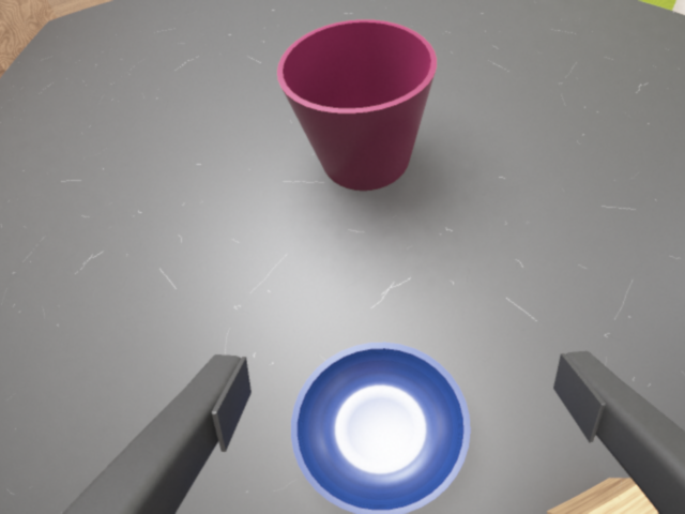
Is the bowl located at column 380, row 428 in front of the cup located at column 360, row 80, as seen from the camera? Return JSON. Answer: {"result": true}
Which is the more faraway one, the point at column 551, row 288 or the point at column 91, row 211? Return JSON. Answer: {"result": "point at column 91, row 211"}
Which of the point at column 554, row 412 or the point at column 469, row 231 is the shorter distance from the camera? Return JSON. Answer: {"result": "point at column 554, row 412"}
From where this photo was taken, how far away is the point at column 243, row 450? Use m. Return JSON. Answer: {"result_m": 0.201}
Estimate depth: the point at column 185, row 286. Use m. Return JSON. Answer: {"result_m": 0.250}
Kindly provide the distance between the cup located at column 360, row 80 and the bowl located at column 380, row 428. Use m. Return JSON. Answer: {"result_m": 0.211}
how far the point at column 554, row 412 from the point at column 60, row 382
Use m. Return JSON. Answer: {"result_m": 0.303}
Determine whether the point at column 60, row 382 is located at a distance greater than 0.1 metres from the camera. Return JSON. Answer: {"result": true}
